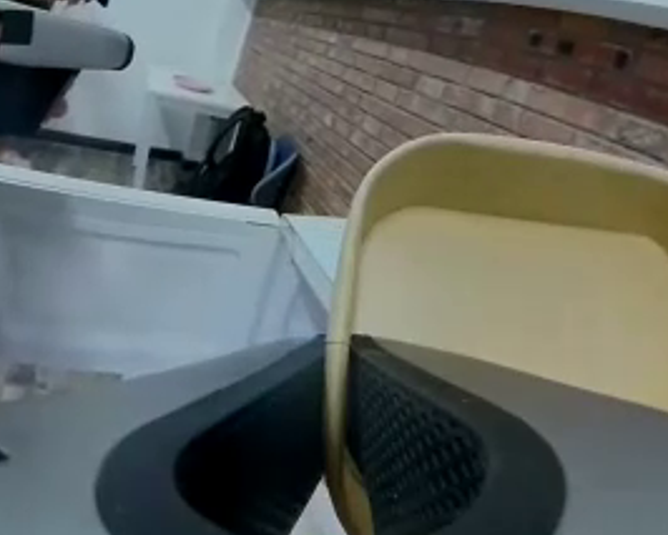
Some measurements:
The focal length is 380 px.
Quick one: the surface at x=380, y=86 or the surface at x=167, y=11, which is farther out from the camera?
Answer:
The surface at x=167, y=11
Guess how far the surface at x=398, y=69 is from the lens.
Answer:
99.0cm
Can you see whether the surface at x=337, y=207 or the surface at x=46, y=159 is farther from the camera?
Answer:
The surface at x=46, y=159
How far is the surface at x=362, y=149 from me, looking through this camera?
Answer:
114.5cm
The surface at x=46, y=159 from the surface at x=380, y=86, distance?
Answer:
235.2cm
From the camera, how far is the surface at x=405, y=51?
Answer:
95.8cm
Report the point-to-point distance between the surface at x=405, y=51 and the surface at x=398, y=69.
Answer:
5.7cm
